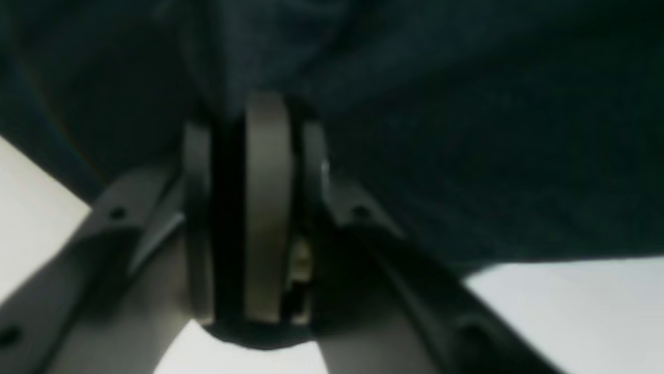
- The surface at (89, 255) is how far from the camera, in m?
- Around 0.071 m.
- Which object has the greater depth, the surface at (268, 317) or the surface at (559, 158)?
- The surface at (559, 158).
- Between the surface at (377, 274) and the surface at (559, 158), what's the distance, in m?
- Around 0.104 m.
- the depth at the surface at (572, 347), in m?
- Around 0.175 m.
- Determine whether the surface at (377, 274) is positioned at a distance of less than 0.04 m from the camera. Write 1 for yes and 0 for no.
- 0
